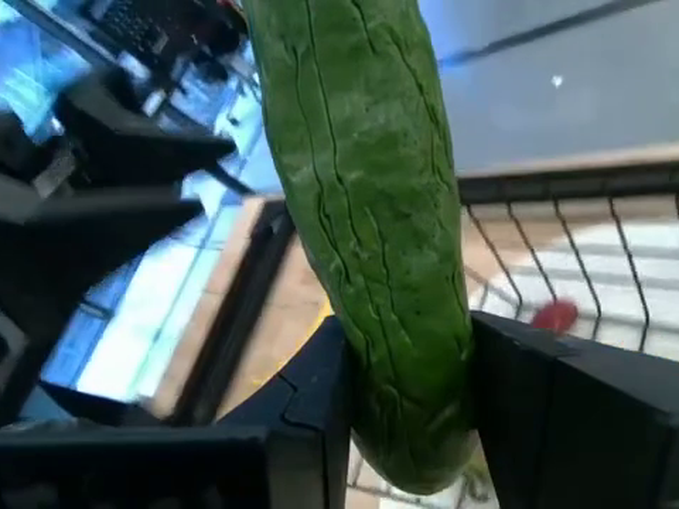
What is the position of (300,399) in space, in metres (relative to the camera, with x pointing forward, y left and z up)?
(0.065, 0.005, -0.021)

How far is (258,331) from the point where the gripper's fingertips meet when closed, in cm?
47.4

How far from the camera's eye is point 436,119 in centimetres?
7.9

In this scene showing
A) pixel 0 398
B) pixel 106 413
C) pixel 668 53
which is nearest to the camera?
pixel 0 398

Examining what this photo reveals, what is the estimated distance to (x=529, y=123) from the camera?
62.30 inches

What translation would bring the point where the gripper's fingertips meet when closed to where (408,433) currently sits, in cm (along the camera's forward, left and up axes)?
(-2.1, 0.3, -1.6)

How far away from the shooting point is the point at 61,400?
1.089 metres

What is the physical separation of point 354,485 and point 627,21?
1.775 metres

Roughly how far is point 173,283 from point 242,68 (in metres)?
1.602

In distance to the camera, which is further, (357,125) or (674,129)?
(674,129)

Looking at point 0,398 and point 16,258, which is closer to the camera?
point 16,258

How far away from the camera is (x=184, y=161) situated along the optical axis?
213mm

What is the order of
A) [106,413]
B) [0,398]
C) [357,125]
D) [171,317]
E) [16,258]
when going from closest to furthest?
[357,125] → [16,258] → [0,398] → [106,413] → [171,317]

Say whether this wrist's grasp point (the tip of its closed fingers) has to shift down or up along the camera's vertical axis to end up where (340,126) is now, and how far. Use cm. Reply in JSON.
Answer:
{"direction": "up", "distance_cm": 4.0}

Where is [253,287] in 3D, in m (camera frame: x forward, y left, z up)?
(0.597, 0.109, -0.043)

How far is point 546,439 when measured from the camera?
6.6 centimetres

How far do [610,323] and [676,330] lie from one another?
37 mm

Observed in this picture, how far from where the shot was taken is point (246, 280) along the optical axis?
61.3 cm

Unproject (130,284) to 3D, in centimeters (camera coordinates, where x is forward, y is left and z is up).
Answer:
(353.9, 157.5, -23.1)

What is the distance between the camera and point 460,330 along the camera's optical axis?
0.086 meters

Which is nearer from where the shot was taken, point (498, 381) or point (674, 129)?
point (498, 381)

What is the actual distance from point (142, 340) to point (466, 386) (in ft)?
10.518

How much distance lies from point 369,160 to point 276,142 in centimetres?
1.8

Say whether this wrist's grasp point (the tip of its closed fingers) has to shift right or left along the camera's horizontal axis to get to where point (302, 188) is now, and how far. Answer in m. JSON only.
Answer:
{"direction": "left", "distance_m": 0.022}

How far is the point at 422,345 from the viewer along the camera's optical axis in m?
0.083

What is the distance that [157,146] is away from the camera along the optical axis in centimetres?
20.7

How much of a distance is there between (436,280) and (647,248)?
11.41 inches
